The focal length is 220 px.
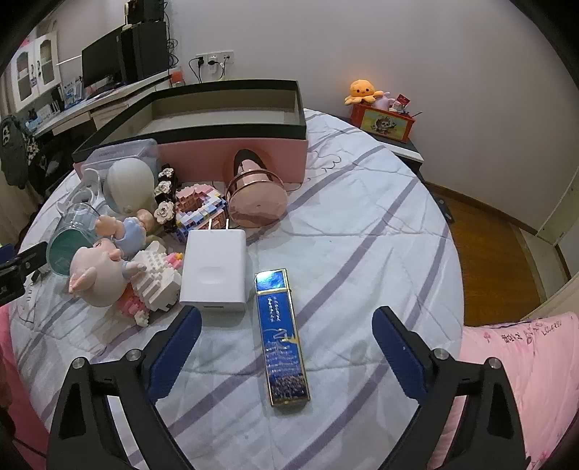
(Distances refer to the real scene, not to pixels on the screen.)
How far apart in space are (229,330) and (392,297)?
10.9 cm

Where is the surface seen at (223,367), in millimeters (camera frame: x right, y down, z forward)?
(-35, 66, 108)

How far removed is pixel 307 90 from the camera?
3.526 feet

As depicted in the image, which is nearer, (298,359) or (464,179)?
(298,359)

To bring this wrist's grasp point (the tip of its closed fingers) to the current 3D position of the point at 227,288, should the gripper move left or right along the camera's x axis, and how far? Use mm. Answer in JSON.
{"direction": "left", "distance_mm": 33}

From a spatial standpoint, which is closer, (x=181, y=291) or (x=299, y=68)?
(x=181, y=291)

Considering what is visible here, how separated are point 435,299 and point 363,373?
81 mm

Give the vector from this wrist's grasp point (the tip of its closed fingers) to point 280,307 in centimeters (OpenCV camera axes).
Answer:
(-0.4, -0.4, -1.0)

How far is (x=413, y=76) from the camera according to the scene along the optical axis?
852 millimetres

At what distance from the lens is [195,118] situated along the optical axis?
0.308m

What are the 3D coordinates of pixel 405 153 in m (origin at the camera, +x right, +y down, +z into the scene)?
(0.614, -0.483, 0.948)

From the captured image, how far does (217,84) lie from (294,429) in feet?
1.494

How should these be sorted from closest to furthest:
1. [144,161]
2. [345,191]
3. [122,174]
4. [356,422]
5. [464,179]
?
[356,422]
[122,174]
[144,161]
[345,191]
[464,179]

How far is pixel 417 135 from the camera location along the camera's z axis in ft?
3.781

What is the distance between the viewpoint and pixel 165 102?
312 millimetres

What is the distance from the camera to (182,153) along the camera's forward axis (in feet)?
0.584

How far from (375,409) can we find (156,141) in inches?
10.40

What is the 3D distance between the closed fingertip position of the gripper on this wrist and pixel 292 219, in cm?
7.7

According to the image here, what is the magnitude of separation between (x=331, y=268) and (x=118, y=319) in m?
0.154

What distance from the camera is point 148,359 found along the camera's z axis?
6.1cm

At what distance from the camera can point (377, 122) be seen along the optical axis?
3.190ft

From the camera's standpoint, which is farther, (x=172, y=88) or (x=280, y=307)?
(x=172, y=88)

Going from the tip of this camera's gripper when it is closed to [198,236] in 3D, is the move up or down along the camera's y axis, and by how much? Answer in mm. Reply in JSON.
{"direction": "up", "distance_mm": 44}

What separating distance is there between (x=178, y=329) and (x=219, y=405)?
0.171 feet

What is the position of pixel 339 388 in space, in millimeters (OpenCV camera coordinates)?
(30, 77, 103)

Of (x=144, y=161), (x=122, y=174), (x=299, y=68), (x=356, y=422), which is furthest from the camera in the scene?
(x=299, y=68)

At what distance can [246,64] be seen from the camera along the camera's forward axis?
0.961 meters
